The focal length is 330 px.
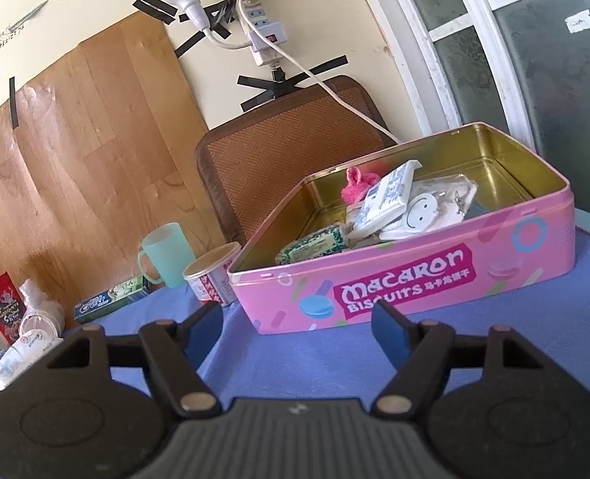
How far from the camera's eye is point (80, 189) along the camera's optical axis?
586 mm

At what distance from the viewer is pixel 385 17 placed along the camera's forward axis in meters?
0.541

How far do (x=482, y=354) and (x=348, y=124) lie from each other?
0.577 meters

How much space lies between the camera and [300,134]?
23.27 inches

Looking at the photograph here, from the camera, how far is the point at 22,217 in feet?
1.895

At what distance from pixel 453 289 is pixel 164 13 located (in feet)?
2.238

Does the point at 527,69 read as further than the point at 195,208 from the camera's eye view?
No

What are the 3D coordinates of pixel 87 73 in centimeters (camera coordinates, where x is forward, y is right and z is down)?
(51.6, -42.3, -33.3)

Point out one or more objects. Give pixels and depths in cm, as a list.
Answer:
- pink biscuit tin (416,286): 23.3 cm

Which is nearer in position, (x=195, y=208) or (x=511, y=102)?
(x=511, y=102)

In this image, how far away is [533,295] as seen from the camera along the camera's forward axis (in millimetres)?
196

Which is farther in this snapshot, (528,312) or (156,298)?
(156,298)

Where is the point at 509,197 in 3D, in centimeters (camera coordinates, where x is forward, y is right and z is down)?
(32.8, 25.0, -4.8)

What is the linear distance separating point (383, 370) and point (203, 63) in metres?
0.603

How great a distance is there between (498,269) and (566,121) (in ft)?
0.897

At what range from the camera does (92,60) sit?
0.510 meters

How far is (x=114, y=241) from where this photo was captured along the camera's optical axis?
629 mm

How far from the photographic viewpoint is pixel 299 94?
58.3 cm
